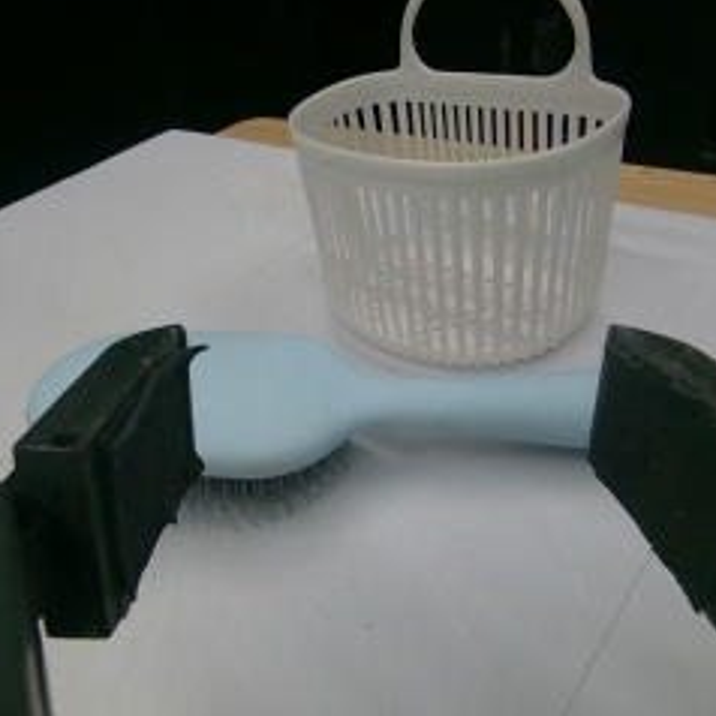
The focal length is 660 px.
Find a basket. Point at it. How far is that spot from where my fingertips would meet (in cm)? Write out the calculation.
Where the fingertips would meet: at (393, 392), depth ≈ 11.2 cm
Basket: at (443, 302), depth ≈ 24.8 cm
Ahead = object depth − fingertip depth = 24.8 − 11.2 = 13.6 cm
Right of the fingertips ≈ 3.0 cm
Down from the fingertips ≈ -2.6 cm
Distance = √(ahead² + right² + down²) = √(13.6² + 3.0² + (-2.6)²) = 14.2 cm
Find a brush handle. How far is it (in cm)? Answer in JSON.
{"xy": [521, 407], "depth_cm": 21.7}
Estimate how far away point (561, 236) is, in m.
0.24
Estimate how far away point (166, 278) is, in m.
0.38
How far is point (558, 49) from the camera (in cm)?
165.9
